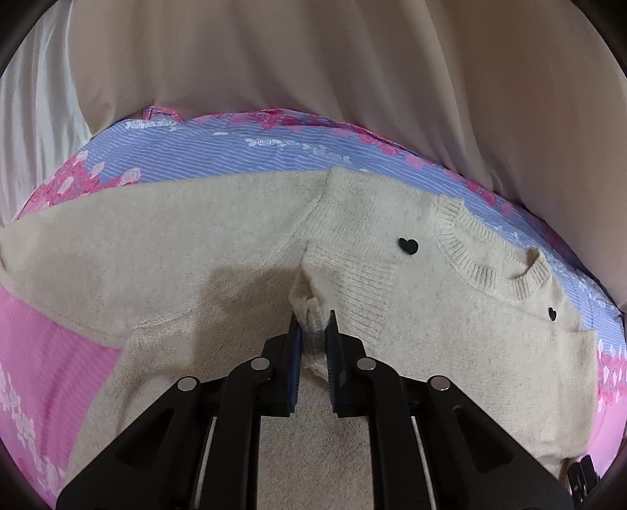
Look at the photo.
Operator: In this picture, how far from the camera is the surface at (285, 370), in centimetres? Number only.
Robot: 7.5
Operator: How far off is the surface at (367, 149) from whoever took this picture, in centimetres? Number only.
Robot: 32.6
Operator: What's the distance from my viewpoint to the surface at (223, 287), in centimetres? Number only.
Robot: 15.0
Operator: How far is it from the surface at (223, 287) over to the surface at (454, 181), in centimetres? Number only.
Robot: 35.8
